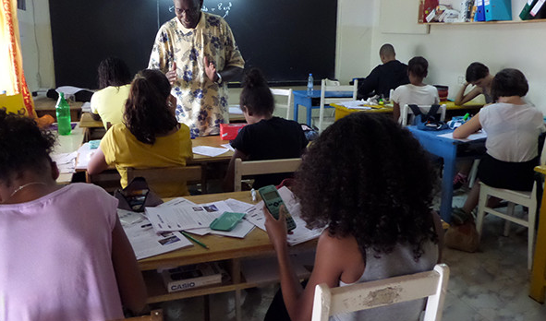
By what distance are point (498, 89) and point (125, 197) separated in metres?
2.45

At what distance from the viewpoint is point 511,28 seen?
472cm

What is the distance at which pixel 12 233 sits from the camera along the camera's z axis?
1.00 metres

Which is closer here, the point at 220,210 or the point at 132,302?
the point at 132,302

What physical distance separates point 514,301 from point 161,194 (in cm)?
192

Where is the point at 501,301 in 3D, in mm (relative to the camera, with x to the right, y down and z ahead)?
(1203, 744, 2554)

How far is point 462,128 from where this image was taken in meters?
3.30

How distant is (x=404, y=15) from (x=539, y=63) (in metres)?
1.86

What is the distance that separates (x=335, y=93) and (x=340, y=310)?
16.0 ft

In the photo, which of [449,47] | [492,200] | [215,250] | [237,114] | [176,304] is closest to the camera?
[215,250]

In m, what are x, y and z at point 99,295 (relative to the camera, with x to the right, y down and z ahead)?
(-0.41, 0.32, 1.11)

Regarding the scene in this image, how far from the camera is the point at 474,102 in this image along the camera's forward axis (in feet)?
16.1

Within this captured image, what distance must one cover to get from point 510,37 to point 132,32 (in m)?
3.90

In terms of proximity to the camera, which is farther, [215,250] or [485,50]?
[485,50]

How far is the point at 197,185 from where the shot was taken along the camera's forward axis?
4112 mm

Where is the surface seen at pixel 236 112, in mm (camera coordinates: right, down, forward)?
(-335, -439, 4425)

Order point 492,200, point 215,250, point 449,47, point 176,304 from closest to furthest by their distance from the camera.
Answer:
1. point 215,250
2. point 176,304
3. point 492,200
4. point 449,47

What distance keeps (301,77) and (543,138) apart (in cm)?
334

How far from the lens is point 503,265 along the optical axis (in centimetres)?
296

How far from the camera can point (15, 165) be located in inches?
43.5

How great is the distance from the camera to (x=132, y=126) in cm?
223

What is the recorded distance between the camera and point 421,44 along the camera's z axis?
582cm
